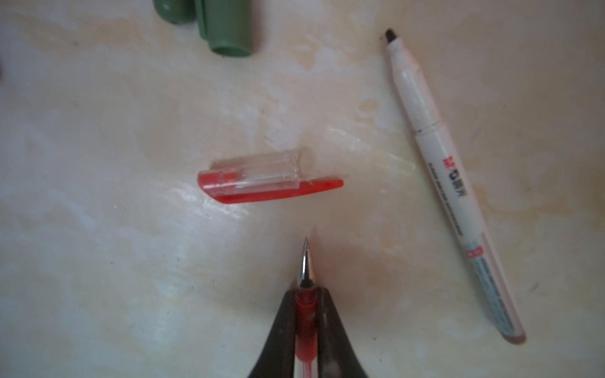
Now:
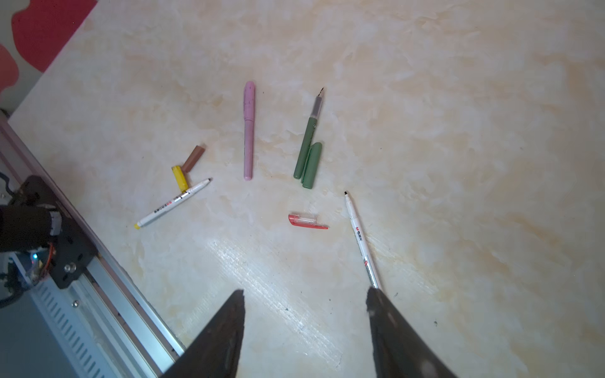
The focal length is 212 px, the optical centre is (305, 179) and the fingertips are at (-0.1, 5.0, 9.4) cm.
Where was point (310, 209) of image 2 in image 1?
[270, 136]
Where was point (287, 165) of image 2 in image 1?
out of view
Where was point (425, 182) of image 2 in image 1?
out of view
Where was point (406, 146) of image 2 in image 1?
out of view
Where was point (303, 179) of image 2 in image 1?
[205, 26]
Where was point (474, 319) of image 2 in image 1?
out of view
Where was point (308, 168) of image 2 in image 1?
out of view
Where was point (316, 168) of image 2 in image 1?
out of view
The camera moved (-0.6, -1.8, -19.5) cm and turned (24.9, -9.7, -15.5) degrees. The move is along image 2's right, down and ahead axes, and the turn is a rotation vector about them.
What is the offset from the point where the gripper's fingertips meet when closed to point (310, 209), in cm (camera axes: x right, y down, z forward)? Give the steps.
Match in image 1: (270, 136)
Lens distortion: small, but non-square pixels can throw off triangulation
Depth ≈ 27.4 cm
Right of the camera ≈ 0.6 cm
Down from the camera ≈ 3.6 cm
Offset = (right, down, depth) - fingertips = (0.6, 3.6, 27.4) - (-0.1, 5.0, 9.4) = (0.7, -1.4, 18.0) cm
Between the fingers? no
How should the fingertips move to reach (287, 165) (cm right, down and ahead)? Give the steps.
Match in image 1: out of view, so can't triangulate
Depth ≈ 29.1 cm
Right of the camera = (x - centre x) × depth / focal length = (287 - 305) × 29.1 / 212 = -2.5 cm
Down from the camera = (y - centre y) × depth / focal length = (165 - 179) × 29.1 / 212 = -1.9 cm
Offset = (right, down, depth) - fingertips = (-2.5, -1.9, 29.1) - (-0.1, 5.0, 9.4) = (-2.4, -6.9, 19.7) cm
Between the fingers? no
